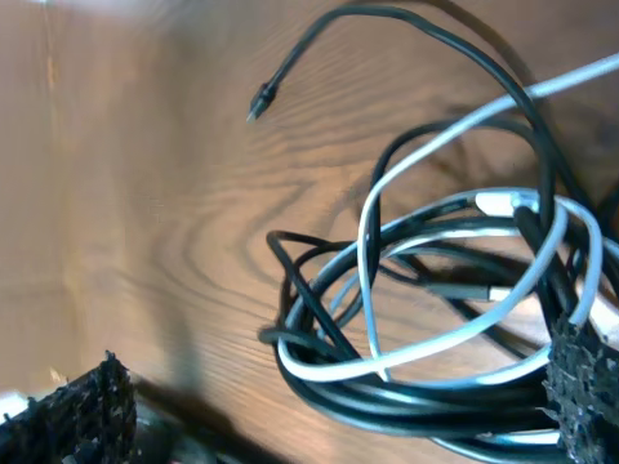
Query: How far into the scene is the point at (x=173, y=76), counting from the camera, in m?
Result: 0.41 m
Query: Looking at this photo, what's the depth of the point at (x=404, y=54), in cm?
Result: 20 cm
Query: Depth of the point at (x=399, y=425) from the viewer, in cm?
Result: 13 cm
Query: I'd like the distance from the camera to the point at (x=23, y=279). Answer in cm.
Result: 83 cm
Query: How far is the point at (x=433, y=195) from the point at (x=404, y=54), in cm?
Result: 7 cm
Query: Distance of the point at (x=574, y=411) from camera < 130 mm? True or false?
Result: true
